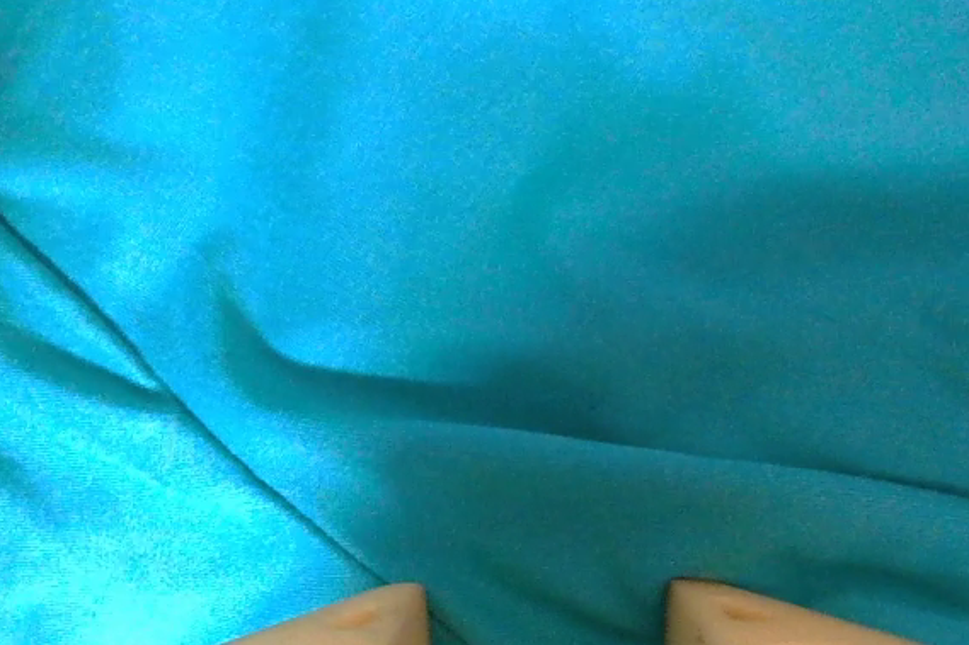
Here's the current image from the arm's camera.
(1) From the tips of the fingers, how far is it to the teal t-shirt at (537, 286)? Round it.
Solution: about 2 inches
